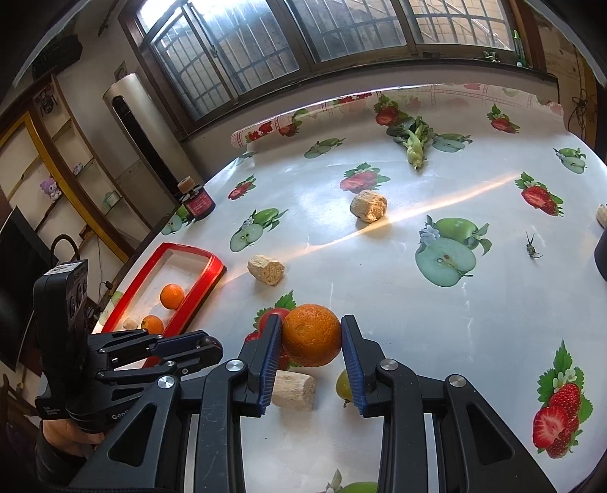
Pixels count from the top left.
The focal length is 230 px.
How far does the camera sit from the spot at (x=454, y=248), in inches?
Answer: around 7.8 inches
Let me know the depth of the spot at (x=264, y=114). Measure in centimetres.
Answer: around 132.5 centimetres
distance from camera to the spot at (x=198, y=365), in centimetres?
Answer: around 16.4 centimetres
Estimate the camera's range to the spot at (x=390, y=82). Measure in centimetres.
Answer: around 87.5 centimetres
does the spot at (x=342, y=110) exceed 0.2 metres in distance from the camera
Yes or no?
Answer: yes
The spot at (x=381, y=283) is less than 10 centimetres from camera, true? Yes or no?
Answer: no
